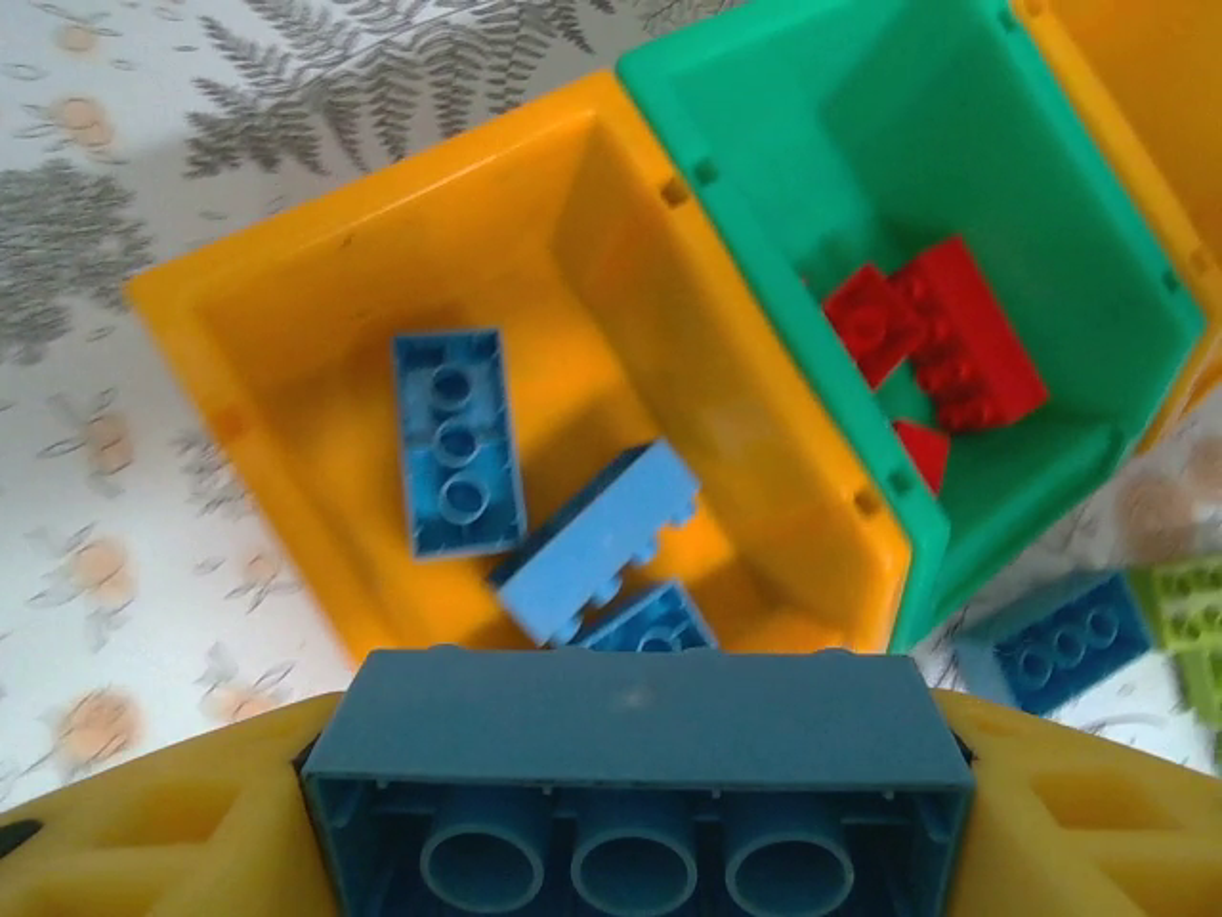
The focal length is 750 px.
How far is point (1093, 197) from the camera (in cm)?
21.1
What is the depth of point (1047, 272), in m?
0.23
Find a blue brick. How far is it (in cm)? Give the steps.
Pixel: (566, 568)
Edges: (517, 620), (678, 459)
Size in the image = √((678 − 517)² + (620 − 459)²) = 228 px
True size ≈ 6.3 cm
Distance = focal length × true size ÷ size in the image = 750 × 6.3 ÷ 228 = 20.7 cm
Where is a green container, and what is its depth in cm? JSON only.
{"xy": [846, 134], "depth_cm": 27.3}
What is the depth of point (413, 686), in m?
0.08
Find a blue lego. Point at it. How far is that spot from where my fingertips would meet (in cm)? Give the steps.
Where the fingertips would meet: pixel (631, 731), depth ≈ 9.4 cm
Blue lego: pixel (569, 782), depth ≈ 6.9 cm
Ahead = object depth − fingertip depth = 6.9 − 9.4 = -2.5 cm
Right of the fingertips ≈ -0.6 cm
Down from the fingertips ≈ -0.4 cm
Total distance = √(ahead² + right² + down²) = √((-2.5)² + (-0.6)² + (-0.4)²) = 2.6 cm
